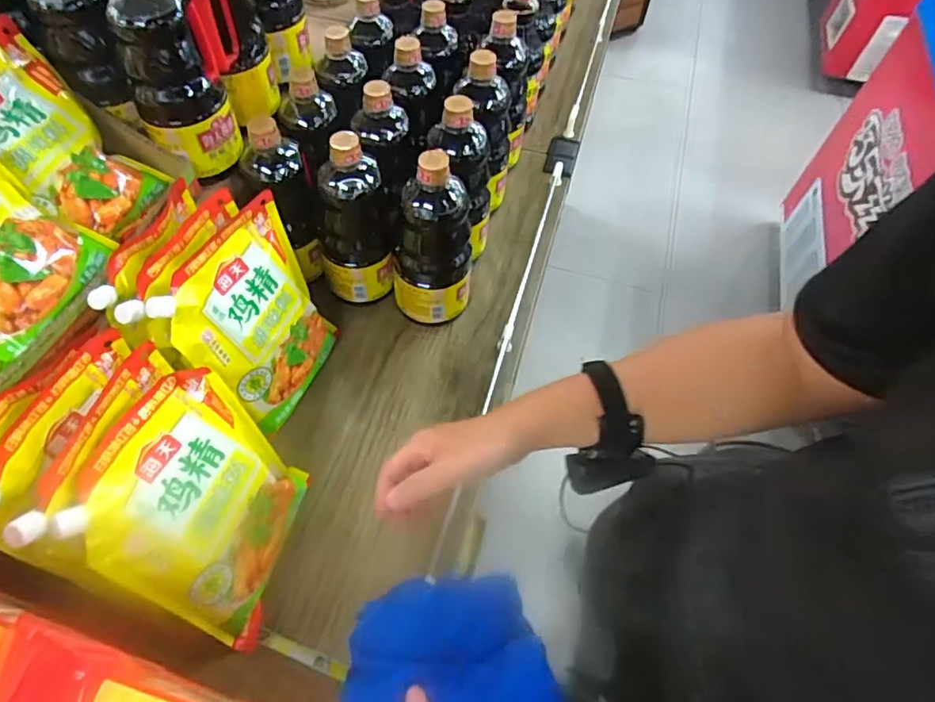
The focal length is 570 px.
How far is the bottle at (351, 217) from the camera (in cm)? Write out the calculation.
Opposite edges: (347, 129), (360, 305)
True size ≈ 22.4 cm
Apparent size = √((360 − 347)² + (305 − 129)²) = 176 px
Depth = focal length × true size ÷ apparent size = 570 × 22.4 ÷ 176 = 72.5 cm
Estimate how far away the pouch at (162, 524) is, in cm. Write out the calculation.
Opposite edges: (225, 383), (102, 582)
True size ≈ 21.8 cm
Apparent size = √((225 − 102)² + (582 − 383)²) = 234 px
Depth = focal length × true size ÷ apparent size = 570 × 21.8 ÷ 234 = 53.1 cm
